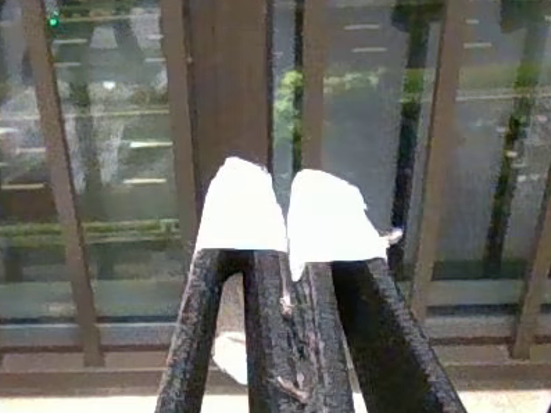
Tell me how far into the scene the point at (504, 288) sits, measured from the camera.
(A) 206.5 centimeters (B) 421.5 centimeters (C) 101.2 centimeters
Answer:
(C) 101.2 centimeters
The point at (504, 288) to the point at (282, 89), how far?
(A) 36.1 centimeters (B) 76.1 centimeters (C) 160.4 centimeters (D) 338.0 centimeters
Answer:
(A) 36.1 centimeters
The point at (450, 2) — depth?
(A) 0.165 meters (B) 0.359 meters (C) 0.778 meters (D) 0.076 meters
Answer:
(C) 0.778 meters
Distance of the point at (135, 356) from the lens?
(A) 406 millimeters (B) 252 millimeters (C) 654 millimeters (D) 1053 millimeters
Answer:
(D) 1053 millimeters
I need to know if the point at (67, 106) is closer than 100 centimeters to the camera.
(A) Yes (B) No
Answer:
(A) Yes
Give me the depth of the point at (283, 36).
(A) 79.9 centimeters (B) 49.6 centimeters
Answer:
(A) 79.9 centimeters
